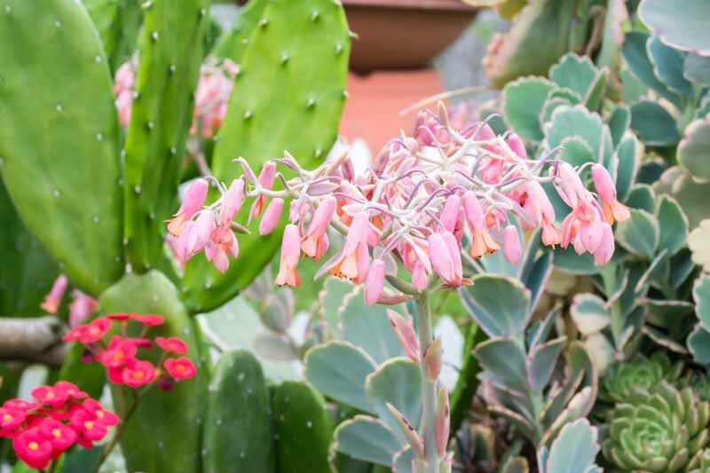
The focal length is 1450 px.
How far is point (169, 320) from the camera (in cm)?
91.8
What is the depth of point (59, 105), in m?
0.913
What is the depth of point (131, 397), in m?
0.928
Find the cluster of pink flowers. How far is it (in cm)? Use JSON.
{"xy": [406, 208], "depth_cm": 67.5}
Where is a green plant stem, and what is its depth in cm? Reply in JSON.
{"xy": [426, 384], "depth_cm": 70.2}
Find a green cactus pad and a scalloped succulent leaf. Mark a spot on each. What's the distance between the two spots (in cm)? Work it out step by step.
Green cactus pad: at (238, 418), depth ≈ 88.7 cm
Scalloped succulent leaf: at (396, 392), depth ≈ 79.5 cm
Gap across the image ≈ 9.8 cm
Depth gap = 88.7 - 79.5 = 9.2 cm
Distance = sqrt(gap across the image^2 + depth gap^2) = sqrt(9.8^2 + 9.2^2) = 13.4 cm
